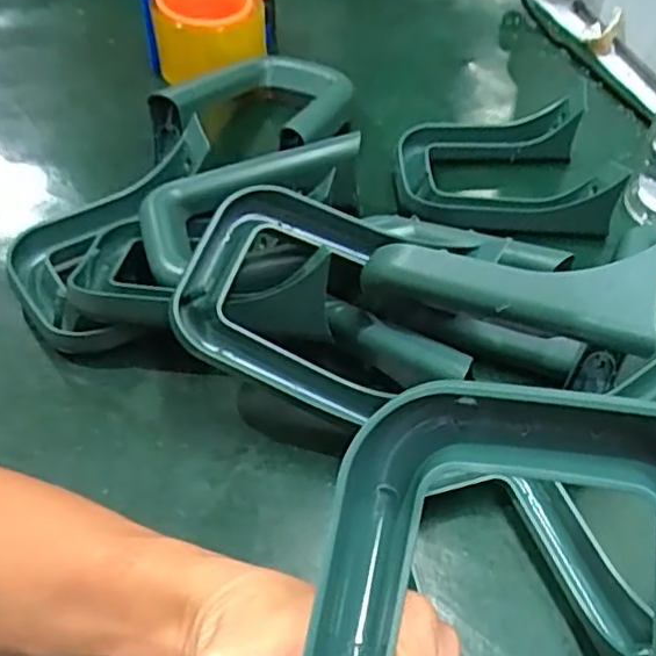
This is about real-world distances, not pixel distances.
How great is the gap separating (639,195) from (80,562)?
0.500 metres

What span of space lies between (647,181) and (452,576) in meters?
0.387

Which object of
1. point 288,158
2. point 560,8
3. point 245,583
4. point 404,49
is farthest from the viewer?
point 560,8

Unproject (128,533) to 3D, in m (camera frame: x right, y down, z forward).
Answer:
(-0.079, 0.084, 0.281)

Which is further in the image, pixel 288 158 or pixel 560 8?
pixel 560 8

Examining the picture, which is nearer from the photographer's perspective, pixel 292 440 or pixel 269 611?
pixel 269 611

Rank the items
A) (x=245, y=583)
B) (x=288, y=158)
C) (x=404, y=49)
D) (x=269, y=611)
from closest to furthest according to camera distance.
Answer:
(x=269, y=611) → (x=245, y=583) → (x=288, y=158) → (x=404, y=49)

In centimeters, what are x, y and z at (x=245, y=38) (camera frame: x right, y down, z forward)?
(-6.8, -25.0, 66.2)

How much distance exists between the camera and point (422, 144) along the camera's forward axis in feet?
1.913

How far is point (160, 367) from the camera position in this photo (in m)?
0.438

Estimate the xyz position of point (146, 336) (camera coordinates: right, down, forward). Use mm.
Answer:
(-106, 7, 430)

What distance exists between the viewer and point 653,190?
0.565 m

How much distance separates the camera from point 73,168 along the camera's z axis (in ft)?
1.954

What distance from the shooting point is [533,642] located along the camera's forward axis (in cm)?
31.2

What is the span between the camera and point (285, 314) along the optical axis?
1.315 ft

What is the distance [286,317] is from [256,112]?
1.042 feet

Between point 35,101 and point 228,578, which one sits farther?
point 35,101

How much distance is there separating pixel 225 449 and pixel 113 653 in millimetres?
141

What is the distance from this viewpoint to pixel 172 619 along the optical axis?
0.253 meters

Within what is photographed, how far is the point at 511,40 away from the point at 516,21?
0.032m

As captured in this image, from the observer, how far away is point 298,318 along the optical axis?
0.404m

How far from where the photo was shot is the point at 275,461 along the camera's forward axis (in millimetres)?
390

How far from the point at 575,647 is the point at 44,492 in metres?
0.252
